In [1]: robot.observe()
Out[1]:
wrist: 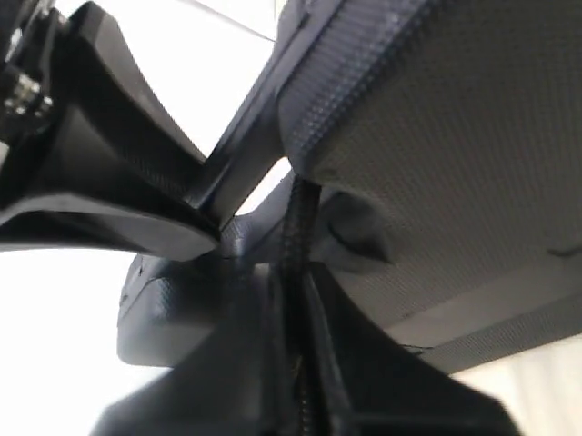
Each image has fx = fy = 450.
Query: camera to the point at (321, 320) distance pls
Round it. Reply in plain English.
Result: Somewhere near 3 in.
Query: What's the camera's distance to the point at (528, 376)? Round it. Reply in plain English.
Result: 10 in, roughly.
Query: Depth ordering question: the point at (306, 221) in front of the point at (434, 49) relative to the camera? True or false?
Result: false
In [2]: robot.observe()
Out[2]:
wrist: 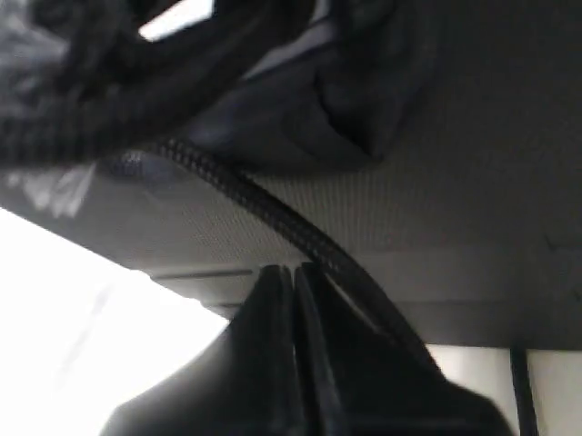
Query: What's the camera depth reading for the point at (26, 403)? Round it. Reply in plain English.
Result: Approximately 15 in.
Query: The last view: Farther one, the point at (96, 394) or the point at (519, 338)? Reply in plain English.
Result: Looks like the point at (96, 394).
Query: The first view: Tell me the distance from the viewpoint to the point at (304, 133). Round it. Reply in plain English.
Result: The point at (304, 133) sits about 4 in away.
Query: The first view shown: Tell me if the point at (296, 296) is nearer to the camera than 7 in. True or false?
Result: true
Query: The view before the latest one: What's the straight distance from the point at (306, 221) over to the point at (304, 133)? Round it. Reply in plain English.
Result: Roughly 1 in in a straight line.
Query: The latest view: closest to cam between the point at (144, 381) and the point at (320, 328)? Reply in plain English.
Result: Closer: the point at (320, 328)
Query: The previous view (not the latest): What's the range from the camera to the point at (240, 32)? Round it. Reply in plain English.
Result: That's 26 in.
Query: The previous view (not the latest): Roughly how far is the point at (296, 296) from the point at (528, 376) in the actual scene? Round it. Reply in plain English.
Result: Looks like 8 in.
